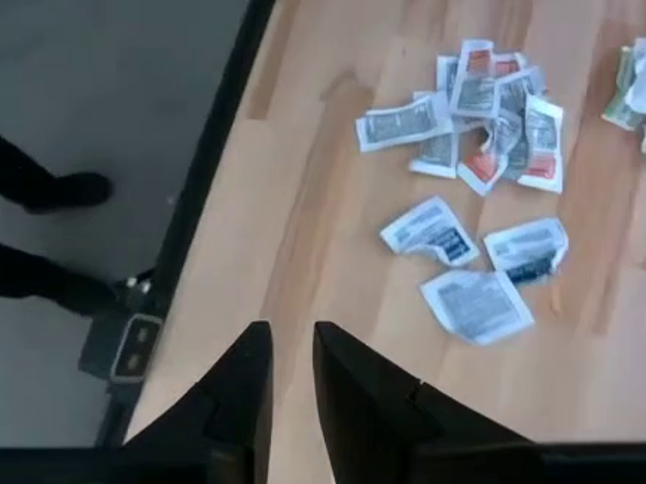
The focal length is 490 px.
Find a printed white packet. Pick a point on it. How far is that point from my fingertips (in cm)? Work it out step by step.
Where the fingertips would meet: pixel (304, 347), depth ≈ 10.9 cm
Printed white packet: pixel (529, 246), depth ≈ 30.9 cm
Forward = object depth − fingertip depth = 30.9 − 10.9 = 20.0 cm
Right of the fingertips ≈ 16.4 cm
Down from the fingertips ≈ -3.1 cm
Distance = √(forward² + right² + down²) = √(20.0² + 16.4² + (-3.1)²) = 26.0 cm
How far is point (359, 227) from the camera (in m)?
0.334
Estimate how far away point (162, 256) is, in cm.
35.7
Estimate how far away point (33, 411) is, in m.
1.171
